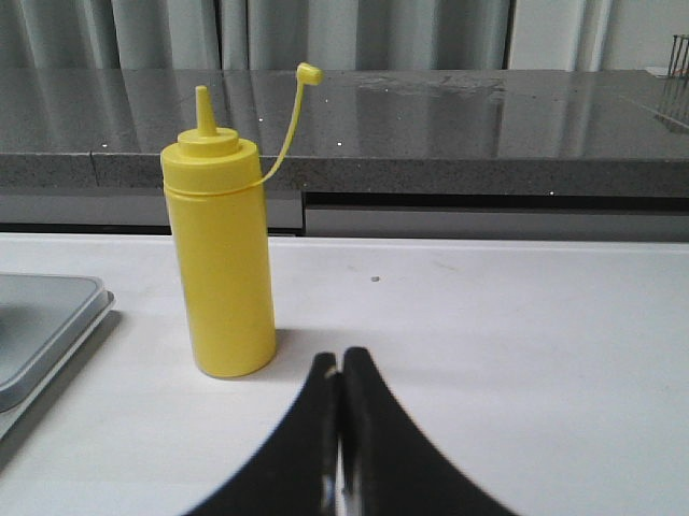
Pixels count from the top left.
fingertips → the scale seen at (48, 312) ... 37 centimeters
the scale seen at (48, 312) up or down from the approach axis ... down
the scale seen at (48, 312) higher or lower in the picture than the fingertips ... higher
